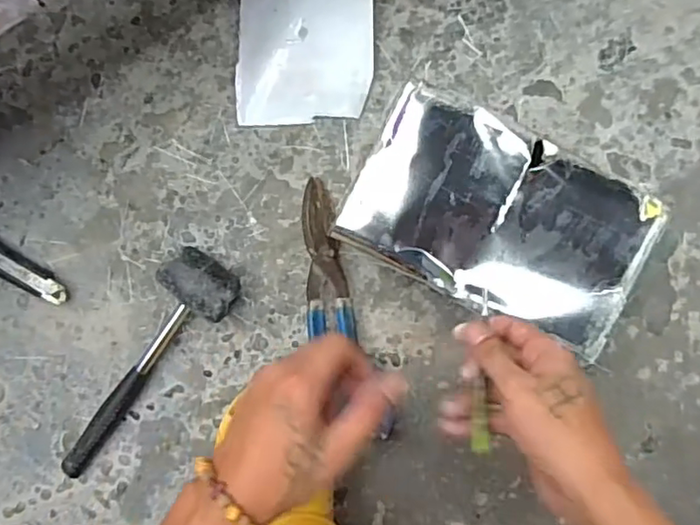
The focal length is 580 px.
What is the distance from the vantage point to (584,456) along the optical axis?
349mm

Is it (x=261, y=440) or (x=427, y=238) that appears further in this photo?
(x=427, y=238)

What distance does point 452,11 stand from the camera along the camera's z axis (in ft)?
1.88

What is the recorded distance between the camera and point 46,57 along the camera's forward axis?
58.2 centimetres

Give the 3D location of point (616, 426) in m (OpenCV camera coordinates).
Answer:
(0.255, 0.155, 0.590)

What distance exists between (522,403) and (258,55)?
0.41 meters

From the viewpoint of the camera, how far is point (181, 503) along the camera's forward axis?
1.266ft

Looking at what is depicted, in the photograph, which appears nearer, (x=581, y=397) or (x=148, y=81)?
(x=581, y=397)

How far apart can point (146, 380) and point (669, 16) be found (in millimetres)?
640

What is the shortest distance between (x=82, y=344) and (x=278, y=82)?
1.091 ft

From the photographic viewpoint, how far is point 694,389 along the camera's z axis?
588 mm

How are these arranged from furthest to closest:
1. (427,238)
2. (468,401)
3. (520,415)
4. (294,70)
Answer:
(294,70) → (427,238) → (468,401) → (520,415)

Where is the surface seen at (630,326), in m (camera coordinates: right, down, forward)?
(0.273, 0.059, 0.589)

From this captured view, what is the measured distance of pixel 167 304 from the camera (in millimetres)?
591

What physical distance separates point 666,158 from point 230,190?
0.43 metres

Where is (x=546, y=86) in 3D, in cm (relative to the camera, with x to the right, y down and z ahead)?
(19.7, -17.9, 57.8)

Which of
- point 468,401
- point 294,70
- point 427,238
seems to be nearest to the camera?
point 468,401

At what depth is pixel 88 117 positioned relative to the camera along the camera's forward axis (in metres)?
0.58

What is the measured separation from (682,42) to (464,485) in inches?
19.31

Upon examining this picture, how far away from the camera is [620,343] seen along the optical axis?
590mm

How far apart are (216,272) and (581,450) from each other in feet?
1.11

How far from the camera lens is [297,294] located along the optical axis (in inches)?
23.32
